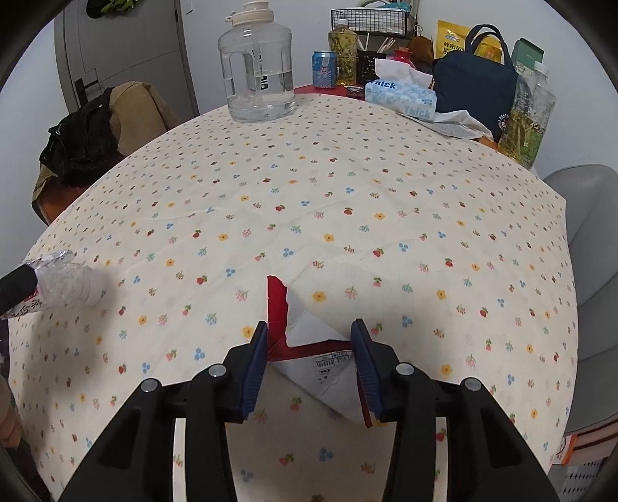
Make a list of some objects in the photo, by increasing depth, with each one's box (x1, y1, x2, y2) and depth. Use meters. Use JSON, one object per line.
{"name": "tissue pack", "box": [365, 80, 436, 121], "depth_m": 0.323}
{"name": "blue soda can", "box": [312, 51, 337, 88], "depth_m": 0.439}

